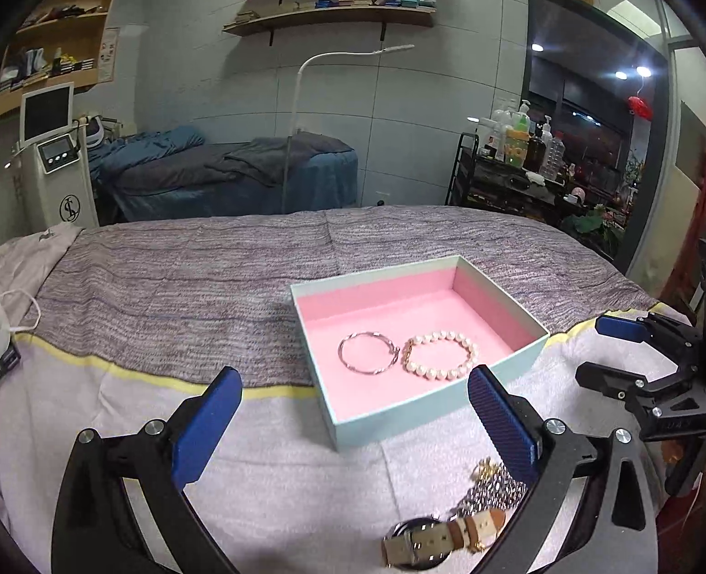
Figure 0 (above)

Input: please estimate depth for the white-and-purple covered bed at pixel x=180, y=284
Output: 31.3 centimeters
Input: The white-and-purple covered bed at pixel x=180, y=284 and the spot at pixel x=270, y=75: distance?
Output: 160.7 centimeters
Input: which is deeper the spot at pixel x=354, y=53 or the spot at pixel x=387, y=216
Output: the spot at pixel x=354, y=53
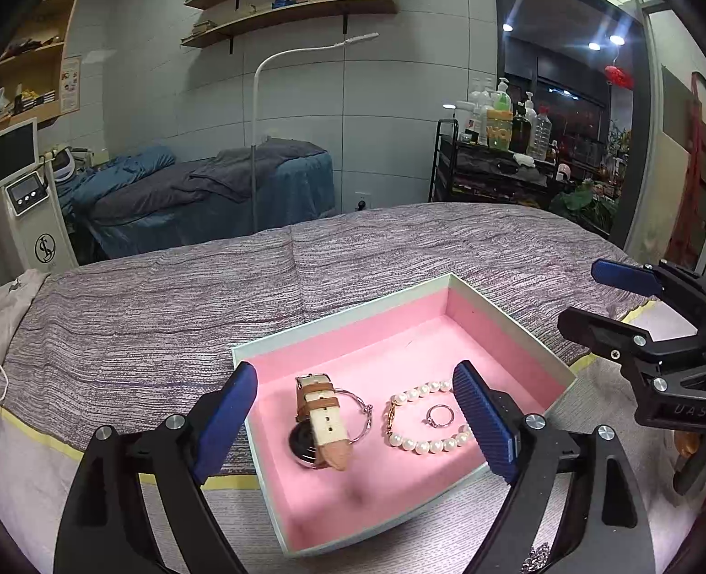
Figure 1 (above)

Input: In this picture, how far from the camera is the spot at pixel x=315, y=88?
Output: 114.9 centimeters
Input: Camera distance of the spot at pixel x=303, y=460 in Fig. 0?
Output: 16.6 centimeters
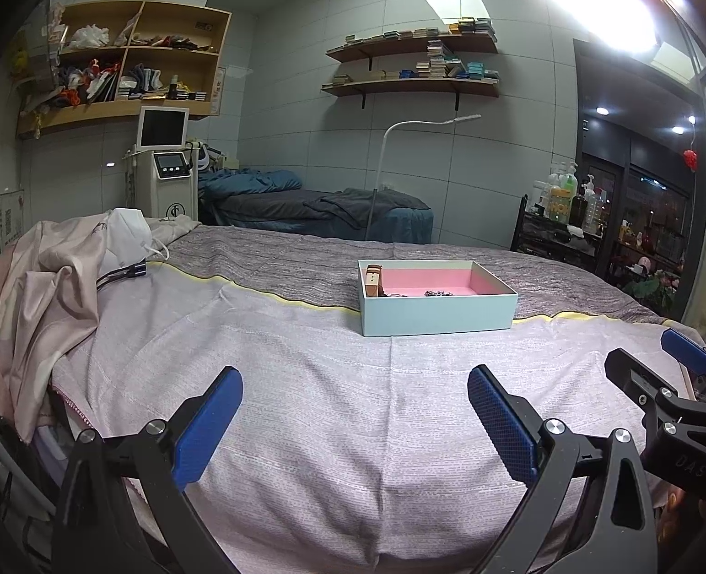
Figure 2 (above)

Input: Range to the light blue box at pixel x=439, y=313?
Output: 31.3 centimeters
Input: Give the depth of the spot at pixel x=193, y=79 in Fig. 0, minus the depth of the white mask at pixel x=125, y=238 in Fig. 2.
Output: 103.4 centimeters
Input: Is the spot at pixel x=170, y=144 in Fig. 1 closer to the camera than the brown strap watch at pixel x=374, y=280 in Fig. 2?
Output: no
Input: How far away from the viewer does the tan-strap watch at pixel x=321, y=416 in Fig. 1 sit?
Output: 12.7 centimeters
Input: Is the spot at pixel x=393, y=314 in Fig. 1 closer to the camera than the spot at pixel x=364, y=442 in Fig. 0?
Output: no
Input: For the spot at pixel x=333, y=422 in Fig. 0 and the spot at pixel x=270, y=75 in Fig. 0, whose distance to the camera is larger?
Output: the spot at pixel x=270, y=75 in Fig. 0
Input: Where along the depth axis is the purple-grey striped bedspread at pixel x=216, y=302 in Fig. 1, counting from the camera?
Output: 30.5 centimeters
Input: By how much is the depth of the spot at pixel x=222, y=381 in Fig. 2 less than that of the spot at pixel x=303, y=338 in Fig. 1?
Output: 11.8 centimeters
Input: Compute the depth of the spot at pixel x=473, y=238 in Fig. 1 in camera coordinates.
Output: 39.6 centimeters
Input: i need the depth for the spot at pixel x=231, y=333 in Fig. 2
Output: 28.2 centimeters
